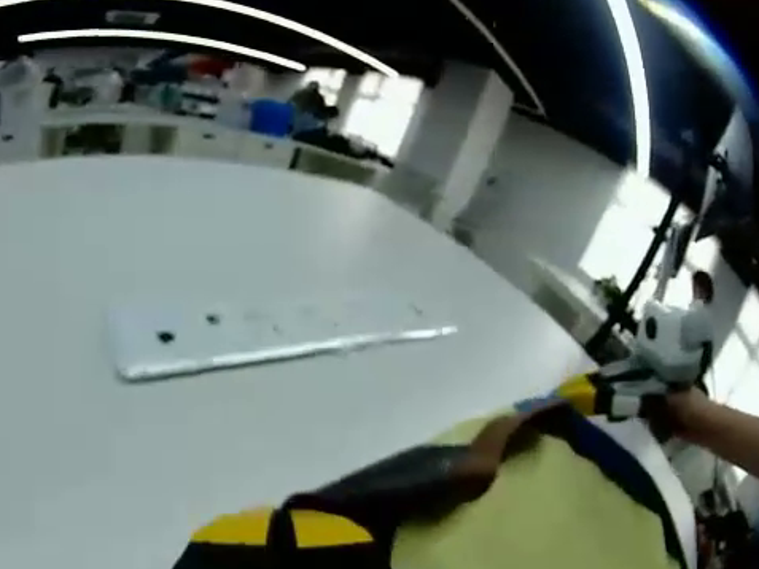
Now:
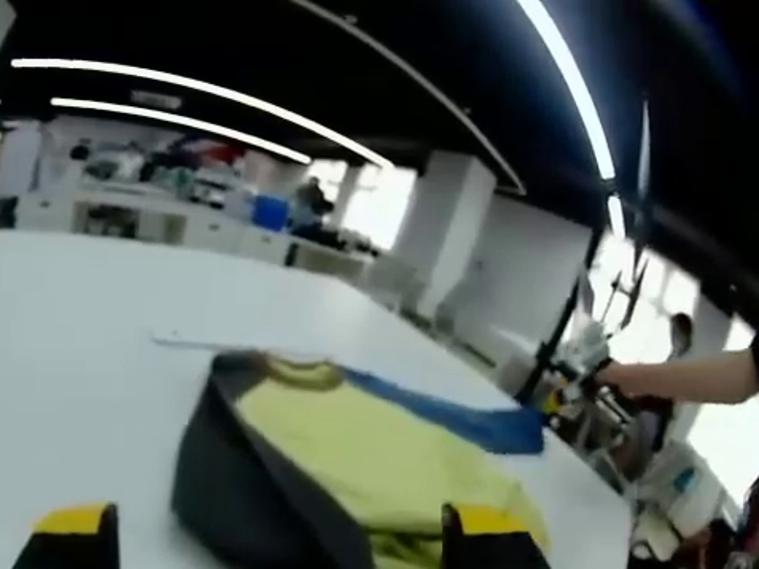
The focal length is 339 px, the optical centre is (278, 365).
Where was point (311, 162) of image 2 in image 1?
[306, 70]
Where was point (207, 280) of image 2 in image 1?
[214, 197]
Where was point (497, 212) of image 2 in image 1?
[513, 130]
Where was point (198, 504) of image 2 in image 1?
out of view
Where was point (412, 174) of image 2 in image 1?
[418, 83]
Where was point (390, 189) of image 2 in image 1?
[394, 98]
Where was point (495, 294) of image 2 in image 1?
[511, 213]
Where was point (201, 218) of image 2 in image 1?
[193, 128]
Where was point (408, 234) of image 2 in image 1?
[416, 144]
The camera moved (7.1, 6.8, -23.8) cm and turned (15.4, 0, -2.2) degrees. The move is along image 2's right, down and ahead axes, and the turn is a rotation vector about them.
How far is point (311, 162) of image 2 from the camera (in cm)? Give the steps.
Match in image 1: (306, 70)
Lens distortion: too large to triangulate
Depth: about 582.2 cm
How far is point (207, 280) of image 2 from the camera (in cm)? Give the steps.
Match in image 1: (214, 197)
Lens distortion: too large to triangulate
Depth: about 68.2 cm
